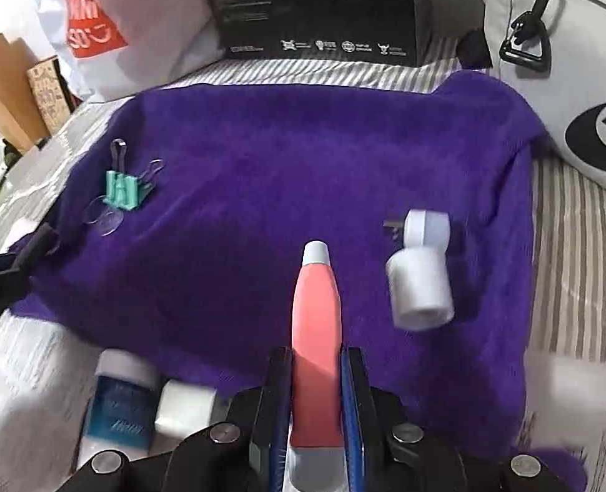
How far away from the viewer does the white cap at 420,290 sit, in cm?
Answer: Approx. 16.6cm.
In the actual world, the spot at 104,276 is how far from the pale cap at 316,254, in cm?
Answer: Approx. 18.4cm.
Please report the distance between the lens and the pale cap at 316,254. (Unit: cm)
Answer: Approx. 13.8cm.
